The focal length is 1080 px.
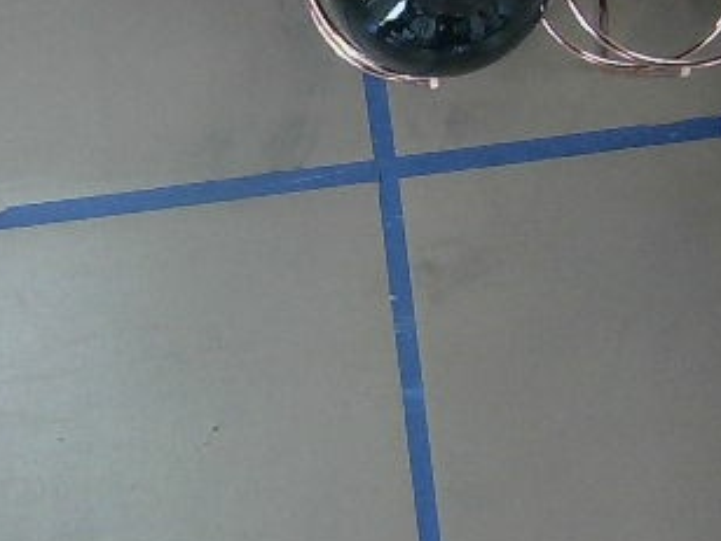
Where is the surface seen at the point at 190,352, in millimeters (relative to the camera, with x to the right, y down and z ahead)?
(-78, 38, 500)

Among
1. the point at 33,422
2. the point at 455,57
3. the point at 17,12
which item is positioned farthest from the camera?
the point at 33,422

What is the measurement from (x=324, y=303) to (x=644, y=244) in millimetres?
147

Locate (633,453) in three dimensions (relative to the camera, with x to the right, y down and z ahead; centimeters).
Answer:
(12.4, 8.3, 51.1)

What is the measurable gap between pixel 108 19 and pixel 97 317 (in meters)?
0.136

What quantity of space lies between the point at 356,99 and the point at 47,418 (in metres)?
0.205

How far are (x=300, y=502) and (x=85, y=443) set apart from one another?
0.340 ft

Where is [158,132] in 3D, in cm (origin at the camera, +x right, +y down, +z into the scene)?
(-9.2, -6.2, 48.2)

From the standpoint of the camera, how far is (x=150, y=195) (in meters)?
0.487

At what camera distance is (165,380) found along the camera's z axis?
50.2 cm

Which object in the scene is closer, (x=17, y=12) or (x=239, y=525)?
(x=17, y=12)

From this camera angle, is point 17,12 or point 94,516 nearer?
point 17,12

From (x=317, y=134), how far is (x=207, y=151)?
0.165 ft

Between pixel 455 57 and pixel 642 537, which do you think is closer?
pixel 455 57

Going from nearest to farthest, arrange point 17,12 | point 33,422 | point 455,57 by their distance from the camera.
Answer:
1. point 455,57
2. point 17,12
3. point 33,422

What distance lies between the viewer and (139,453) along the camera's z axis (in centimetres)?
50.8

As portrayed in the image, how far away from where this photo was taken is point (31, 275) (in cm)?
49.3

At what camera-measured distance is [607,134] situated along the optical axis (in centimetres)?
48.6

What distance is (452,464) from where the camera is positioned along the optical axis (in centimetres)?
51.1

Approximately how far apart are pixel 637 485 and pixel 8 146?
327 mm

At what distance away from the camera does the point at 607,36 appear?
0.479 m

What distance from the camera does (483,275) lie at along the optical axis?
0.496m

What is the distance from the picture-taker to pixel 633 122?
485mm
